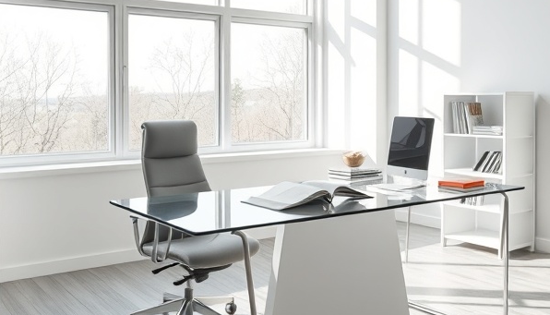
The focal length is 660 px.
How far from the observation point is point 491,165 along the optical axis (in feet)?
17.3

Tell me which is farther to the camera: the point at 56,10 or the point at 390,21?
the point at 390,21

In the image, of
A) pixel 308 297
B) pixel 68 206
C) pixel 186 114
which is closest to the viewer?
pixel 308 297

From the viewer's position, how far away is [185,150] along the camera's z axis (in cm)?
383

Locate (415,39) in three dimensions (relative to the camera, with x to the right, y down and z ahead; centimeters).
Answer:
(132, -111, 618)

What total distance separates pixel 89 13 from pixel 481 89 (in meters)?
3.32

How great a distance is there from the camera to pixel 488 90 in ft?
18.4

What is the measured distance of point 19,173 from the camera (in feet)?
14.8

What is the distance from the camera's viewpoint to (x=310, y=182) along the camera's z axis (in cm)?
320

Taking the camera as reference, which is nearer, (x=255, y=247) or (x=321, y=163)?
(x=255, y=247)

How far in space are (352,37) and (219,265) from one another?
378cm

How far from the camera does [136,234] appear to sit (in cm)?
333

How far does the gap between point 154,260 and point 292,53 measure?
376 centimetres

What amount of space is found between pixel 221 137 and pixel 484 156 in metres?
2.28

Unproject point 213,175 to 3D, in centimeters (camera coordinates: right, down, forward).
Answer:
(-52, 15, 555)

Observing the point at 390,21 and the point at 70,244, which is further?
the point at 390,21

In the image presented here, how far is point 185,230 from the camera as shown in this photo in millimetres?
2346

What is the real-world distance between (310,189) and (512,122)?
2.76 meters

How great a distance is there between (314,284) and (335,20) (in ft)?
13.3

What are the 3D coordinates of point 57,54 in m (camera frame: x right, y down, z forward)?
(-1.67, -0.79, 5.02)

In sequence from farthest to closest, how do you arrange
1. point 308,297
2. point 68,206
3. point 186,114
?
1. point 186,114
2. point 68,206
3. point 308,297

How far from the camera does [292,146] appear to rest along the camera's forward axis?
6537 millimetres

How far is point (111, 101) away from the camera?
527cm
